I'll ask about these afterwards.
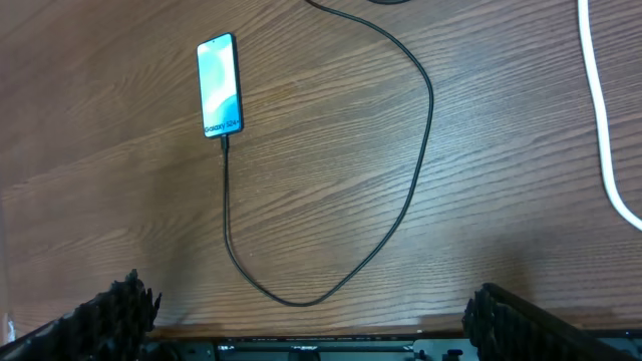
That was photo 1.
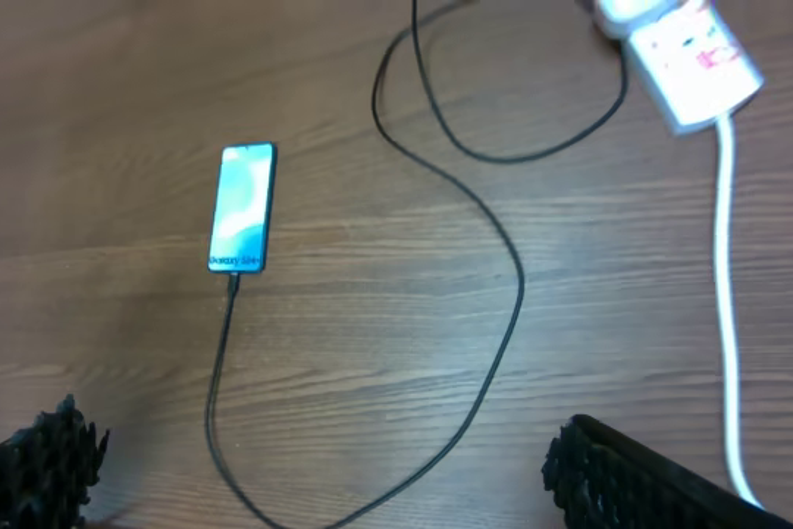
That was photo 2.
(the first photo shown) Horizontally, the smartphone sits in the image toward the left.
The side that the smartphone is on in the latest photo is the left.
